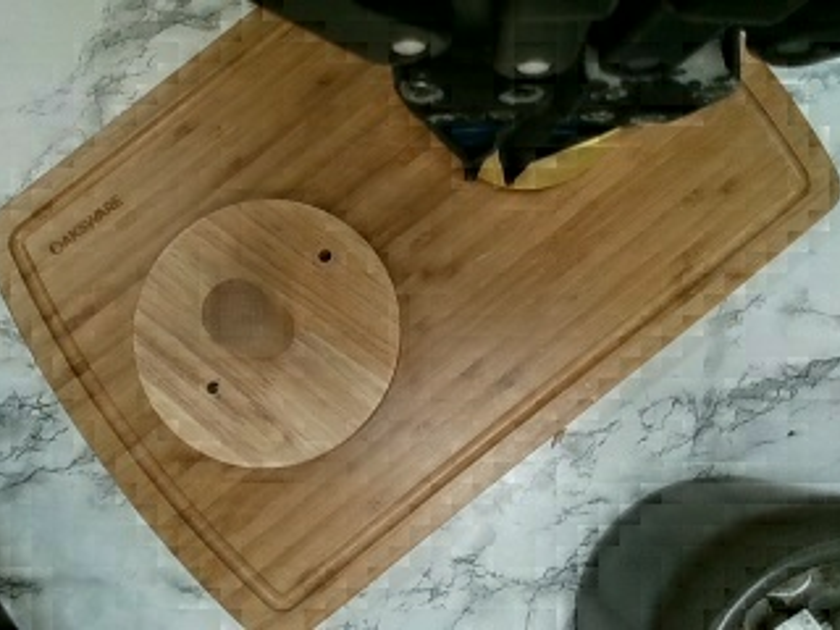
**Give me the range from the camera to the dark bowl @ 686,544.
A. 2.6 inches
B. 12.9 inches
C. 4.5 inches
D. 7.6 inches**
B.

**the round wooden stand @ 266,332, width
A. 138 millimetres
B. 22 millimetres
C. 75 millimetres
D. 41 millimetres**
A.

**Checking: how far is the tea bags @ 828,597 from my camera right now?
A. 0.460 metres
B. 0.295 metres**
B.

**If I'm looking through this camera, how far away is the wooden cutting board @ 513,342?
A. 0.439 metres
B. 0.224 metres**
A.

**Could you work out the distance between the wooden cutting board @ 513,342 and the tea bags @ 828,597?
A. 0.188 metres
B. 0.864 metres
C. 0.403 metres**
A.

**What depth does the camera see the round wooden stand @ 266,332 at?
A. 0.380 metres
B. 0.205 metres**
A.

